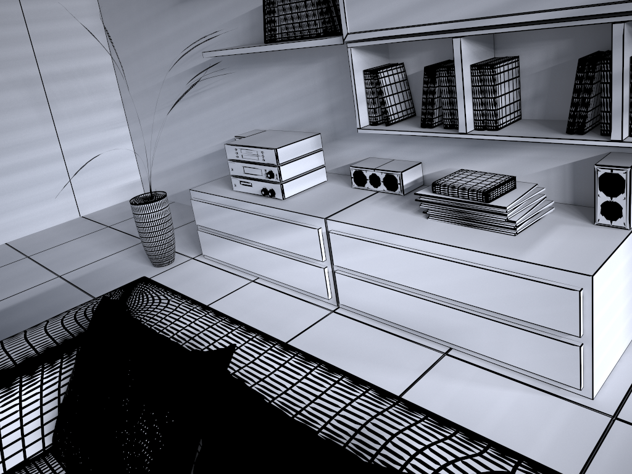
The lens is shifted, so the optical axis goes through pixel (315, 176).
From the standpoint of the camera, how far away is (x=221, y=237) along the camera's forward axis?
3.10m

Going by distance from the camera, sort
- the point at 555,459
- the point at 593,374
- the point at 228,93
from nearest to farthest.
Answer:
1. the point at 555,459
2. the point at 593,374
3. the point at 228,93

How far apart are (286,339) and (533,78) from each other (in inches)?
58.8

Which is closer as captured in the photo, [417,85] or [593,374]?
[593,374]

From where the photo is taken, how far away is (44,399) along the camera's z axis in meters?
1.48

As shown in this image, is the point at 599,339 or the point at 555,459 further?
the point at 599,339

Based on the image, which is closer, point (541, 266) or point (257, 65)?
point (541, 266)

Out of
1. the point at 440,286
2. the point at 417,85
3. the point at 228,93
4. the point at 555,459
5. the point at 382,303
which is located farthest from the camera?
the point at 228,93

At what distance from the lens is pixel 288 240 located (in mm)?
2654

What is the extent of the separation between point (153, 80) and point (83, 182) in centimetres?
111

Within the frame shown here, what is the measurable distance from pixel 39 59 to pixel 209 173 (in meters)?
1.63

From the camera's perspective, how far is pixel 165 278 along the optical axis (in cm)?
317

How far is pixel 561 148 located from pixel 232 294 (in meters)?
1.73

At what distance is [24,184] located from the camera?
14.0 ft

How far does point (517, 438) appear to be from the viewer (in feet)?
5.47

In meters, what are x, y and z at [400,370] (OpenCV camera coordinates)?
(0.32, 0.73, 2.06)

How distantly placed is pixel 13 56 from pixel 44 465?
354 cm

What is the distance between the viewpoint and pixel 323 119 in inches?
121

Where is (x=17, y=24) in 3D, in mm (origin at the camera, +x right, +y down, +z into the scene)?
(-2261, -1148, 4122)

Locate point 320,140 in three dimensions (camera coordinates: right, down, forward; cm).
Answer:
(2, -19, 291)

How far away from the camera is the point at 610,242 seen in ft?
6.03

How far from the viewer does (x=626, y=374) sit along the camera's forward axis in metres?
1.87

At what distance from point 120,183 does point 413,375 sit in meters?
3.56
